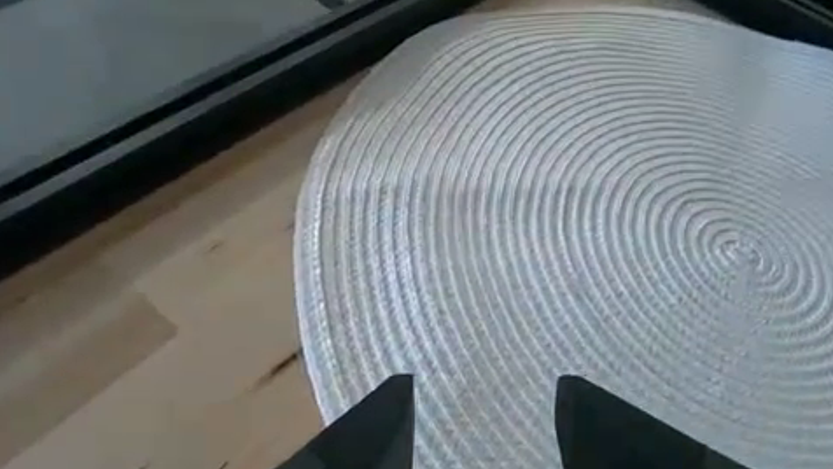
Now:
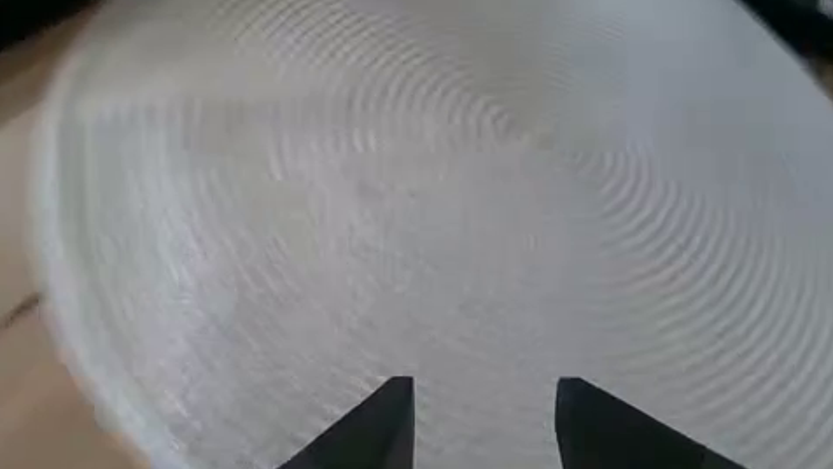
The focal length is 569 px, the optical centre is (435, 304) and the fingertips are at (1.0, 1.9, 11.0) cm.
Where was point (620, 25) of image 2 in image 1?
[828, 138]
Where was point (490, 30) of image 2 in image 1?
[699, 136]
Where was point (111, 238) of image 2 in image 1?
[354, 309]
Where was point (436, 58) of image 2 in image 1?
[649, 161]
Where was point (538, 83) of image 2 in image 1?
[745, 193]
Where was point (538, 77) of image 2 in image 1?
[745, 188]
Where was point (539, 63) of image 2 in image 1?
[747, 173]
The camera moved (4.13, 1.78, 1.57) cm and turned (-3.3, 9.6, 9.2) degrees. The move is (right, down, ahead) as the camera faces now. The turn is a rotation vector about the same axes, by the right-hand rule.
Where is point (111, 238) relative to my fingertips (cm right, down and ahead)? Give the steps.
In image 1: (354, 309)
Lens distortion: small
Without the rotation = (354, 309) rotated by (3.3, -9.6, -9.2) degrees = (253, 297)
Parallax in x = 253 - 111 = 142 px
Pixels from centre = 253 - 435 = -182 px
Depth = (focal length * move right - pixels from centre * move ahead) / parallax = (569 * 4.13 - (-182) * 1.57) / 142 = (2349.97 - (-285.74)) / 142 = 2635.71 / 142 = 18.6 cm
Right of the camera = (x - centre x) * depth / focal length = (111 - 435) * 18.6 / 569 = -10.6 cm
Down from the camera = (y - centre y) * depth / focal length = (238 - 304) * 18.6 / 569 = -2.2 cm
Offset = (right, down, depth) - fingertips = (-10.6, -2.2, 18.6) - (1.0, 1.9, 11.0) = (-11.6, -4.1, 7.6) cm
Between the fingers? no
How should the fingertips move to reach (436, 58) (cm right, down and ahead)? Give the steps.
In image 1: (649, 161)
Lens distortion: small
Without the rotation = (649, 161) rotated by (3.3, -9.6, -9.2) degrees = (522, 109)
Parallax in x = 522 - 436 = 86 px
Pixels from centre = 522 - 435 = 87 px
Depth = (focal length * move right - pixels from centre * move ahead) / parallax = (569 * 4.13 - 87 * 1.57) / 86 = (2349.97 - 136.59) / 86 = 2213.38 / 86 = 25.7 cm
Right of the camera = (x - centre x) * depth / focal length = (436 - 435) * 25.7 / 569 = 0.0 cm
Down from the camera = (y - centre y) * depth / focal length = (58 - 304) * 25.7 / 569 = -11.1 cm
Offset = (right, down, depth) - fingertips = (0.0, -11.1, 25.7) - (1.0, 1.9, 11.0) = (-1.0, -13.0, 14.7) cm
Between the fingers? no
